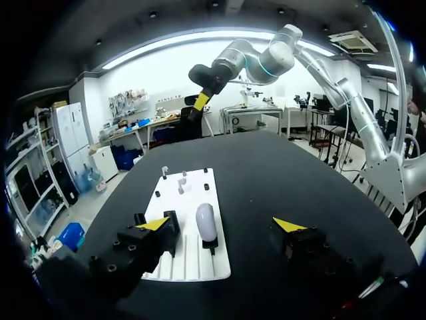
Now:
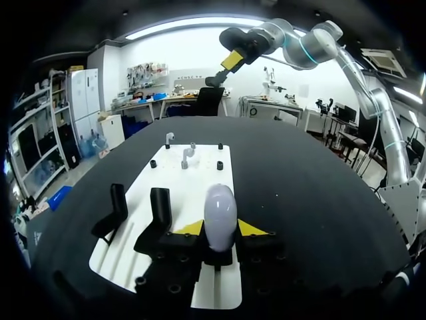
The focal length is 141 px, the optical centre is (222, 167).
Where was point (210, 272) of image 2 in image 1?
[208, 256]
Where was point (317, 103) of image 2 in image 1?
[295, 99]
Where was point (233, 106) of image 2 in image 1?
[216, 119]
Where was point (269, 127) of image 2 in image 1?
[247, 141]
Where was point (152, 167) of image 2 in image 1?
[157, 196]
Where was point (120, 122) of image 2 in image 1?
[110, 153]
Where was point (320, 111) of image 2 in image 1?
[299, 106]
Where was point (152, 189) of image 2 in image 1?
[164, 212]
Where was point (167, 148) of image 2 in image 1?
[164, 178]
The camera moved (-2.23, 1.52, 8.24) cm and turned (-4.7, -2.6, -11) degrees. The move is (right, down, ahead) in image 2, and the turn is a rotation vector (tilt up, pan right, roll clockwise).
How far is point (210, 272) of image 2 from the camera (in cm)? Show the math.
In image 1: (208, 256)
Lens distortion: too large to triangulate
Depth by eye ≈ 9.7 cm
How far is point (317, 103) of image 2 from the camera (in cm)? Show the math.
In image 1: (295, 99)
Lens distortion: too large to triangulate
Depth by eye ≈ 228.1 cm
